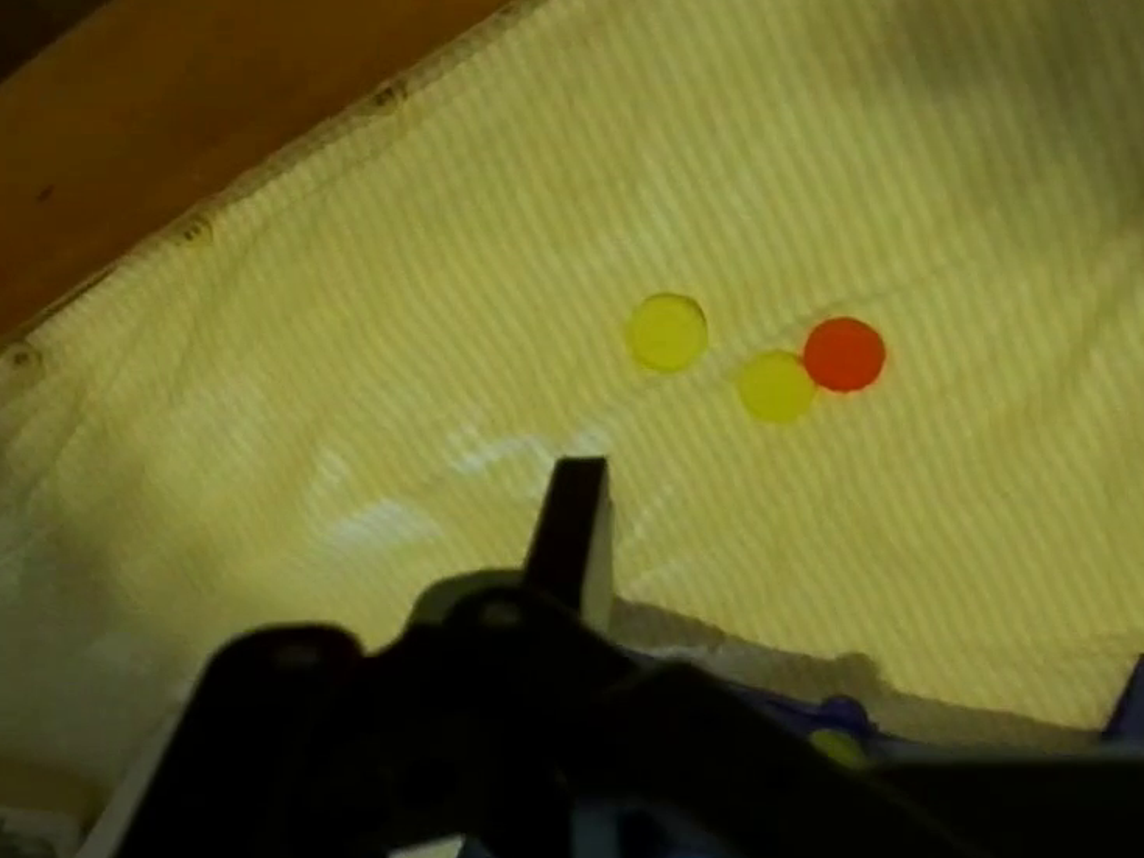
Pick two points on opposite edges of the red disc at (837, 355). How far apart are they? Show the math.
Physical span: about 3.3 cm
Edges: (802, 355), (884, 355)
Apparent span = 884 - 802 = 82 px
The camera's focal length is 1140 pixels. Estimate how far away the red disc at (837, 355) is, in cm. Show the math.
Distance from the camera = focal length * physical span / apparent span = 1140 * 3.3 / 82 = 45.9 cm
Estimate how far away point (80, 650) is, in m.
0.639
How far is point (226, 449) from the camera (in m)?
0.549
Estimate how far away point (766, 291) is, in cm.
45.6
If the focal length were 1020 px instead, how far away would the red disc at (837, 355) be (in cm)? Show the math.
Distance from the camera = focal length * physical span / apparent span = 1020 * 3.3 / 82 = 41.0 cm
